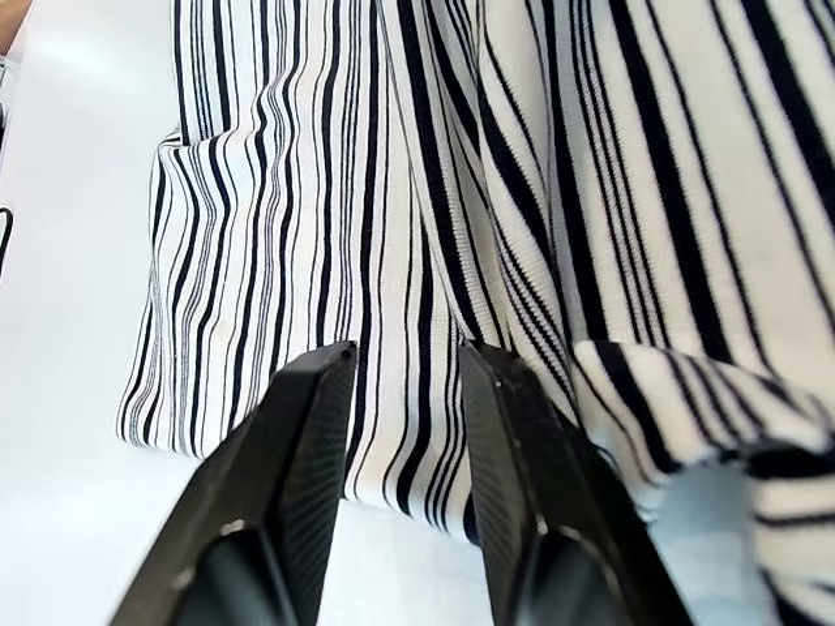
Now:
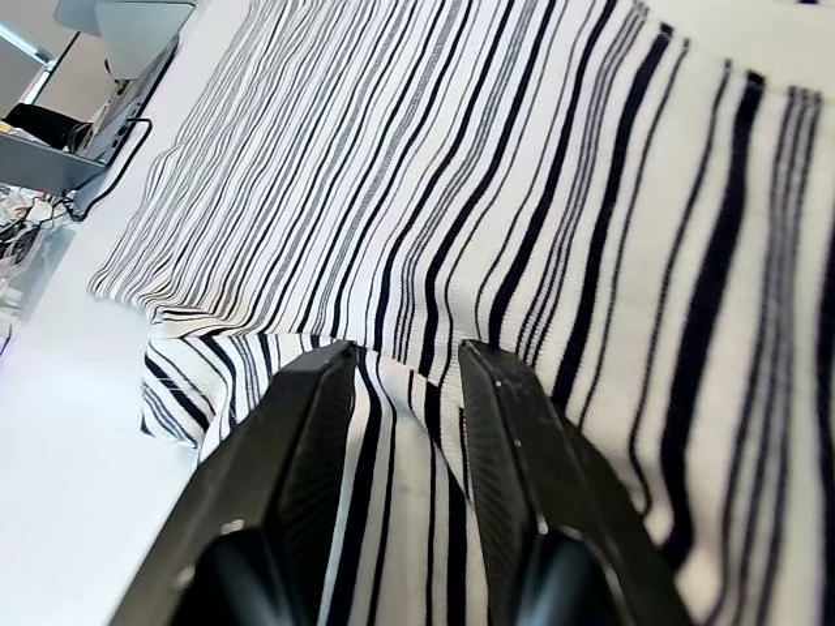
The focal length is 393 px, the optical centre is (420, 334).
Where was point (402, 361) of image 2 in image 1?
moved
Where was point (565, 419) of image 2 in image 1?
on the gripper
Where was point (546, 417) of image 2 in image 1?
on the gripper
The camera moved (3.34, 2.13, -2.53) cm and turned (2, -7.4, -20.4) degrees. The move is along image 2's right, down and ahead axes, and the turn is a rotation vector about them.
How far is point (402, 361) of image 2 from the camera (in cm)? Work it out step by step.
Same point in image 1: it moved, so can't triangulate
Depth by eye ≈ 11.0 cm
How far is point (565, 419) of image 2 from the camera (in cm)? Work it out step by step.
Same point in image 1: it moves with the camera, so can't triangulate
Depth by eye ≈ 6.7 cm
